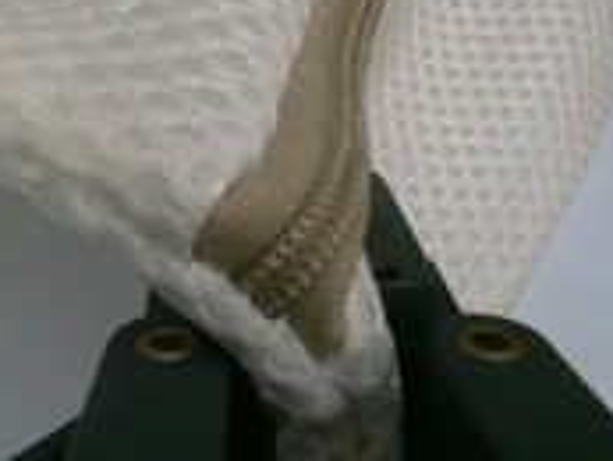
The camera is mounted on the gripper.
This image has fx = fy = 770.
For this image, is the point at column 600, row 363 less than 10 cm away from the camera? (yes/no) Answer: No.
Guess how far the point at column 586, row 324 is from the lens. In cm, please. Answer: 17.0 cm.
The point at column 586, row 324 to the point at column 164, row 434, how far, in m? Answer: 0.128 m.
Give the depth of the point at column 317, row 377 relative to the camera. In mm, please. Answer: 76 mm.
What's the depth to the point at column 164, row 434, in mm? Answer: 61 mm.
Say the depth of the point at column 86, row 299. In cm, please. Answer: 15.0 cm.
